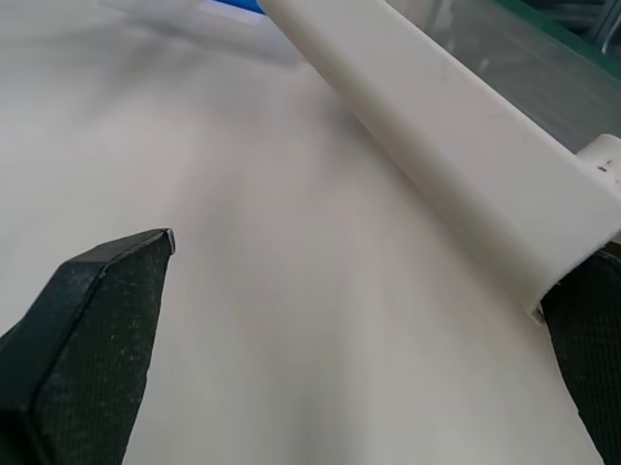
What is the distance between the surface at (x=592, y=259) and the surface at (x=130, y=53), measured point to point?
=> 12.4 inches
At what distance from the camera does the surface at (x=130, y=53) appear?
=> 12.7 inches
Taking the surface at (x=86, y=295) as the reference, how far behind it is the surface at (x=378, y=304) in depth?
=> 5.8 inches
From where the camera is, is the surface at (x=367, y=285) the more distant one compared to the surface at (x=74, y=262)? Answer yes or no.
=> Yes
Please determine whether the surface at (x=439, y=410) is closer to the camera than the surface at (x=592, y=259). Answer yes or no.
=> No
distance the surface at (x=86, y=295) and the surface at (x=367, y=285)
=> 6.4 inches
